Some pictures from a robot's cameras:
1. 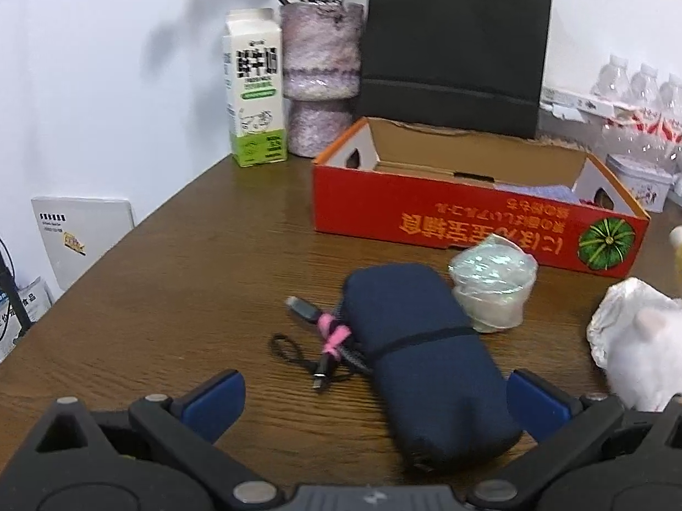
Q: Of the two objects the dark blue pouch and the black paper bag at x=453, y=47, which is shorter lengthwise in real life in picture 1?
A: The dark blue pouch
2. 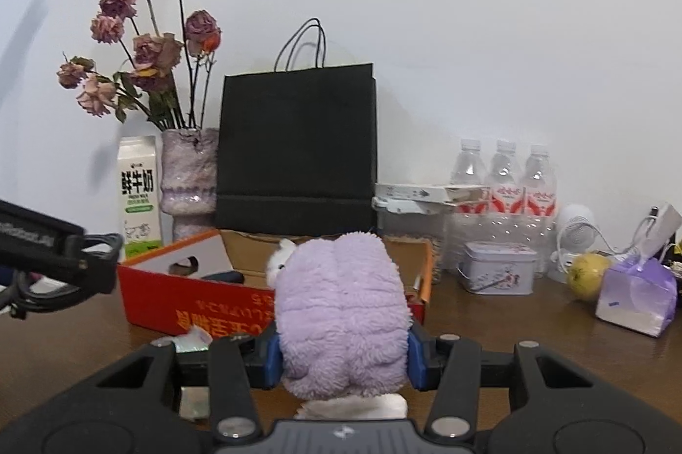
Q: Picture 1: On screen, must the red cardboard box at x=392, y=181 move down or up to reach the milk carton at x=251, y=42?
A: Up
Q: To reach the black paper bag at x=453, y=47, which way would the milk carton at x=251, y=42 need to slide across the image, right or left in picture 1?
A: Right
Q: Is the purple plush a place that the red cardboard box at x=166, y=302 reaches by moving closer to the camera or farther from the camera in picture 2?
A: Closer
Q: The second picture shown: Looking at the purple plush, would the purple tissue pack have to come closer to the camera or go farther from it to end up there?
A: Closer
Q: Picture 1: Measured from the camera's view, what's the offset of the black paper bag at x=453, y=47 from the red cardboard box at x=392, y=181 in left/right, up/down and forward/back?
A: Right 9.1 cm / up 22.6 cm / forward 13.4 cm
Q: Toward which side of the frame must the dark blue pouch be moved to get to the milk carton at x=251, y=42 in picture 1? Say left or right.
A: Left
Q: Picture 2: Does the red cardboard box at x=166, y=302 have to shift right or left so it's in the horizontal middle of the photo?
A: Right
